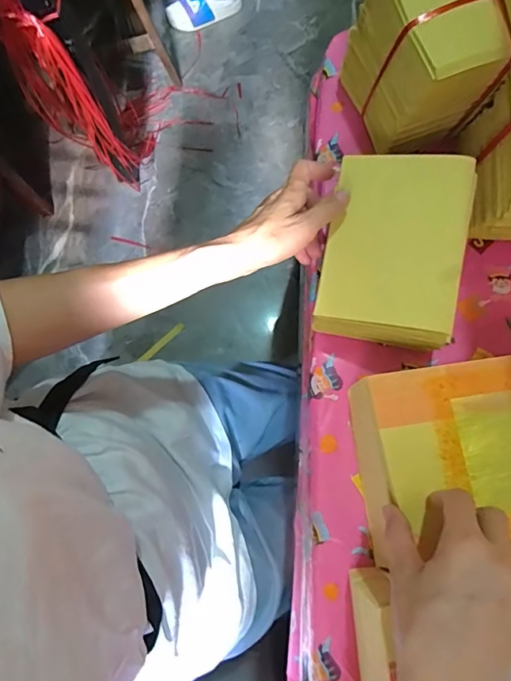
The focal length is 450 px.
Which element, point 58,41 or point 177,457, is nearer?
point 177,457

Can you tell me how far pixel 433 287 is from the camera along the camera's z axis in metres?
0.382

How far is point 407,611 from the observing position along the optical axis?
0.905 feet

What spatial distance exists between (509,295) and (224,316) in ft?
2.745

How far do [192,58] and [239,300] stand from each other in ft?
2.534

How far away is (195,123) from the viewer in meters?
1.316

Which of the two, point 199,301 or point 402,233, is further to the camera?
point 199,301

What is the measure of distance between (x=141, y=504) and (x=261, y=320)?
2.654 feet

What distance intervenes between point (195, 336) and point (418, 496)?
90.9 cm

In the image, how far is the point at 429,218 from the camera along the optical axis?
383 mm

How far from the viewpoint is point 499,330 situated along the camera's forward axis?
0.462 meters

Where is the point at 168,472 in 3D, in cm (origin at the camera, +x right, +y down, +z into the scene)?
(-10.4, 15.7, 54.8)

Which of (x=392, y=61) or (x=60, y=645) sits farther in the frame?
(x=392, y=61)

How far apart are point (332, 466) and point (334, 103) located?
1.297 feet

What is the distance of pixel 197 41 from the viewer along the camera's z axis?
1.377m

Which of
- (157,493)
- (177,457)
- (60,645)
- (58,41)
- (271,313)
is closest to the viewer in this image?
(60,645)

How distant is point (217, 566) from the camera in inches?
21.19

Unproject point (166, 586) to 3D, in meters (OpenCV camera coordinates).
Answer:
(-0.083, 0.230, 0.433)

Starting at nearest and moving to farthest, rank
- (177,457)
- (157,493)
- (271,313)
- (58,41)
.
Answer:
(157,493) < (177,457) < (58,41) < (271,313)

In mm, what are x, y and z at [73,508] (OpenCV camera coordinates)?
(-117, 108, 297)

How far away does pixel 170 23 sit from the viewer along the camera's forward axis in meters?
1.339

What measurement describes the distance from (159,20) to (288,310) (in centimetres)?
98.1

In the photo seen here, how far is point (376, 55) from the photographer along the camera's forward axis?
1.488ft
